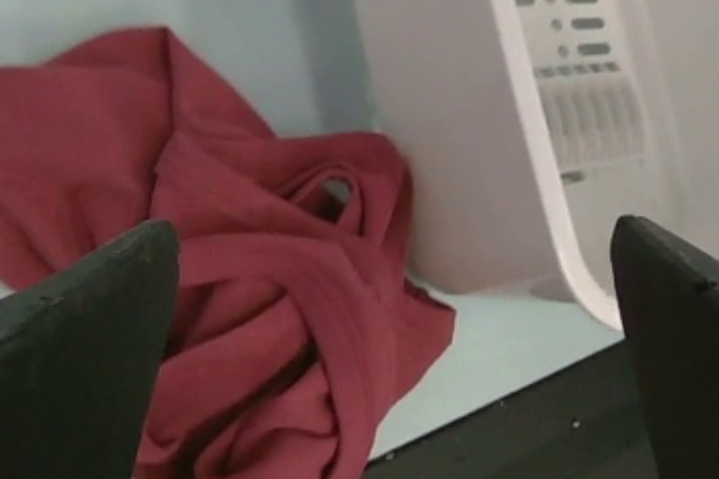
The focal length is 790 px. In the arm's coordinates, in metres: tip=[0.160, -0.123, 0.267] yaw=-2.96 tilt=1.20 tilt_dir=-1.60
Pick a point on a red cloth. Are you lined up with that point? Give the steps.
Red cloth: pixel (303, 334)
Spot straight below the gripper: (133, 305)
Offset right in the picture ≈ 0.069 m
Offset up in the picture ≈ -0.014 m
Picture right, in the arm's axes = (cos(yaw), sin(yaw)) = (cos(-2.96), sin(-2.96)) = (-0.984, -0.181)
Picture up, in the arm's axes = (-sin(yaw), cos(yaw)) = (0.181, -0.984)
Move = offset right × picture right + offset up × picture up = 0.069 × (-0.984, -0.181) + (-0.014) × (0.181, -0.984) = (-0.070, 0.001) m
Target = tip + move = (0.160, -0.123) + (-0.070, 0.001) = (0.090, -0.122) m
Length of the move = √((-0.070)² + 0.001²) = 0.070 m
Lined up (within 0.02 m)? 0.070 ≥ 0.02, so no
